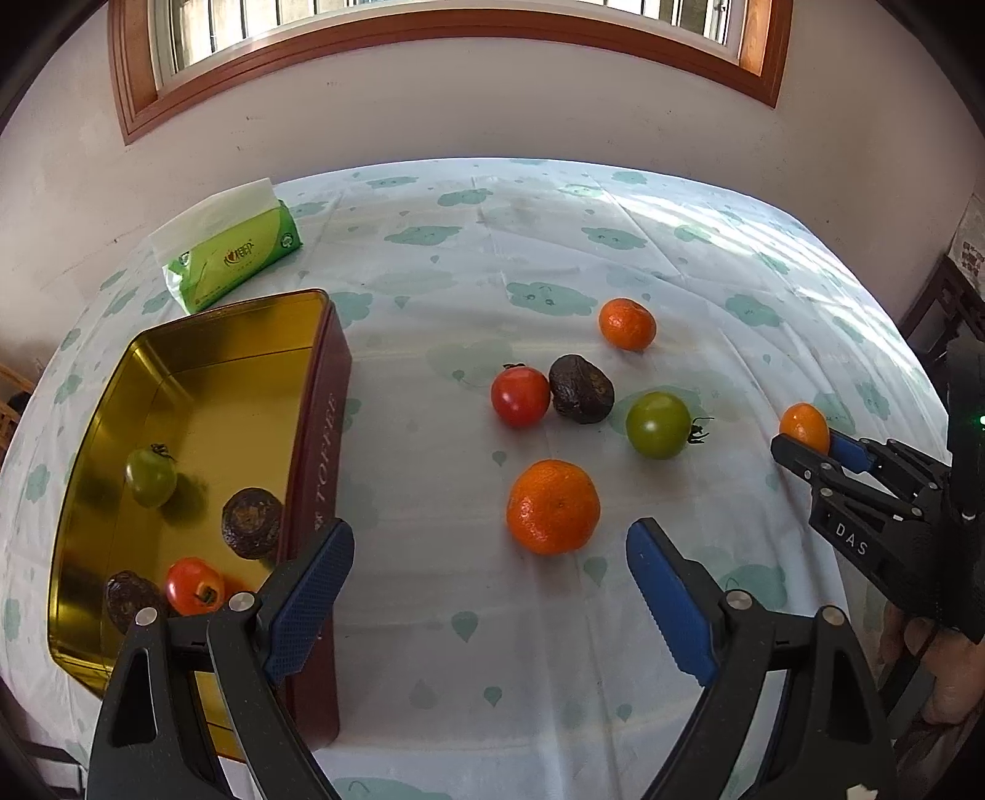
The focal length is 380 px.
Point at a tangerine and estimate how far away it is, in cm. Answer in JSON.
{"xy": [552, 509], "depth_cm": 14.6}
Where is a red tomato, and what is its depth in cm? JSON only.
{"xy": [521, 390], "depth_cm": 18.8}
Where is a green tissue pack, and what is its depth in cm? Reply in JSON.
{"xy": [241, 229], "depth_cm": 25.7}
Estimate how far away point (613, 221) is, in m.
0.36
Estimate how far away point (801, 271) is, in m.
0.35
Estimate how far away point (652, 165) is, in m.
0.66
